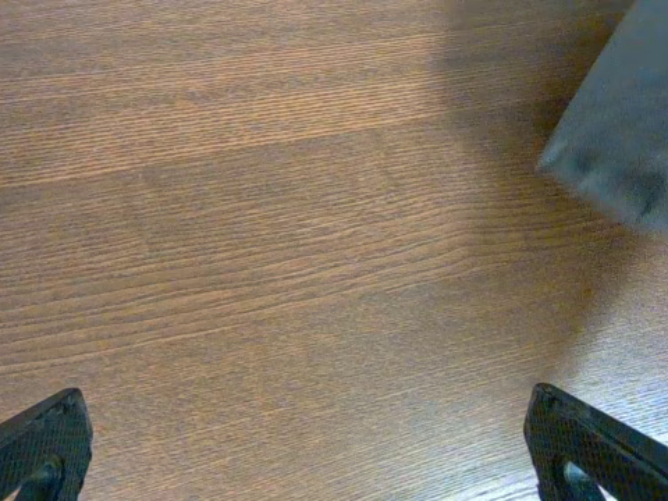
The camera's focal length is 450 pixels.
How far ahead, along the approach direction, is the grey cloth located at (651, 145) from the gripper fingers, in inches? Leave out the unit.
6.1
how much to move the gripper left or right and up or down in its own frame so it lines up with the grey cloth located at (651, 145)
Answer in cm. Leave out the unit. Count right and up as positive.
(17.2, 2.1)
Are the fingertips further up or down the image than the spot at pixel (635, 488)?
up
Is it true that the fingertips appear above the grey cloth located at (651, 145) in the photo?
no
